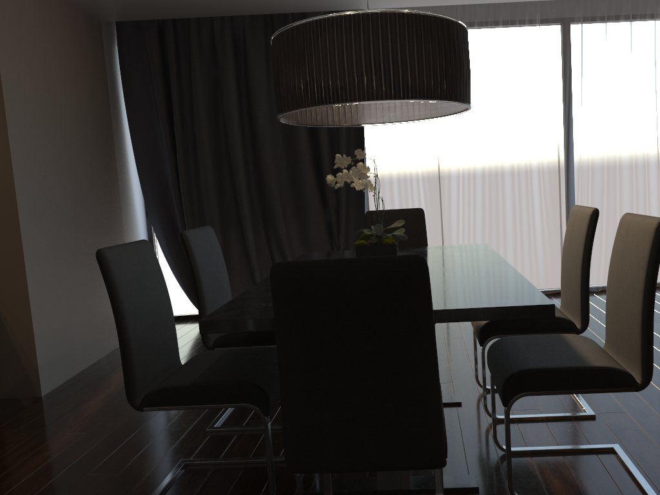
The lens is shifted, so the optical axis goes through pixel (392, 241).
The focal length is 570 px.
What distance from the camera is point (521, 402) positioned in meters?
2.84

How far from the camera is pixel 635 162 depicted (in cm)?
521

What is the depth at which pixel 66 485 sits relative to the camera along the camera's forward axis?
2.28 m

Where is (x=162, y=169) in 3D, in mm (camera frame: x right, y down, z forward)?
(-1984, -626, 4888)

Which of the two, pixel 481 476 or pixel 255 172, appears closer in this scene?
pixel 481 476

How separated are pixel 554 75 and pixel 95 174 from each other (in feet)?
12.7

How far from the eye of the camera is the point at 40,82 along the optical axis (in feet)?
11.6

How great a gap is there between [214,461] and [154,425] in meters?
0.62

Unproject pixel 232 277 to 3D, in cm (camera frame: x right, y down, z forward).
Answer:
(-135, 30, 479)

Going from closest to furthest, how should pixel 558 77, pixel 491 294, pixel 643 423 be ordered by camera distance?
pixel 491 294 → pixel 643 423 → pixel 558 77

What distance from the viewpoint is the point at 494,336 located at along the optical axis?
2.59 meters

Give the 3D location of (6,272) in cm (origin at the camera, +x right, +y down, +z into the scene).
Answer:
(-222, 18, 326)

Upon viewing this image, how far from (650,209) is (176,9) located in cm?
437

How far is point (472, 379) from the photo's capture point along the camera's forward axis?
3196 mm

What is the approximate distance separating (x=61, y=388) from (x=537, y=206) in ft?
12.9

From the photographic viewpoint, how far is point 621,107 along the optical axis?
515cm

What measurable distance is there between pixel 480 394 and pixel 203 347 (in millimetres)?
2233

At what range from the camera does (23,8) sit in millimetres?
3395

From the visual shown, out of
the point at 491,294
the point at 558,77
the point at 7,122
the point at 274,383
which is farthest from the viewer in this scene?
the point at 558,77

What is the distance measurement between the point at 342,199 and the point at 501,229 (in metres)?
1.48

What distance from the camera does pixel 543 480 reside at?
6.91 feet

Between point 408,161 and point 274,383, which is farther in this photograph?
point 408,161

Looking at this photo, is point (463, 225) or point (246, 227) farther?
point (463, 225)
